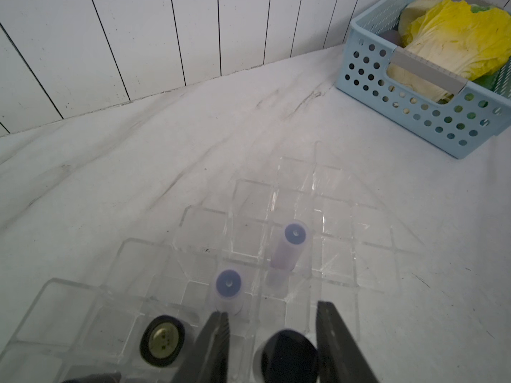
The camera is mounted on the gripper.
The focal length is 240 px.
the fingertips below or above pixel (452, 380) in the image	Above.
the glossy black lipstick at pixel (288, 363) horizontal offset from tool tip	Right 0.9 centimetres.
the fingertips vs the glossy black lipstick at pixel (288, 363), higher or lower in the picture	Higher.
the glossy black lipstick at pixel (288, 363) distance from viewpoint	7.8 centimetres.
